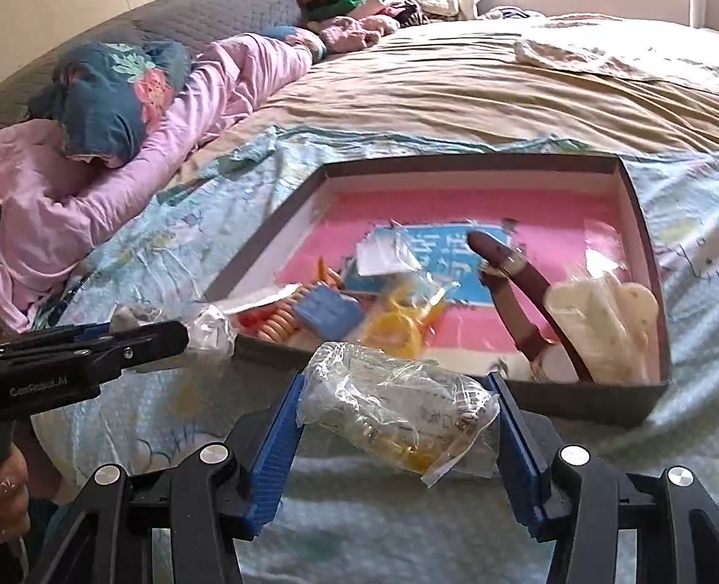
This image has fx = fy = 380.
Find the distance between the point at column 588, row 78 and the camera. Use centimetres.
~49.2 centimetres
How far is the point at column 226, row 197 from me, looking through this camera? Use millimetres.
~528 millimetres
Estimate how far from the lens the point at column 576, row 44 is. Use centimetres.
~68.5 centimetres
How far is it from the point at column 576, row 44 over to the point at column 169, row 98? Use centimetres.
~96.2 centimetres
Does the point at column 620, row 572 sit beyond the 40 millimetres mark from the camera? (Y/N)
Y
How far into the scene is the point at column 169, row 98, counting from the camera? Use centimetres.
~65.4 centimetres
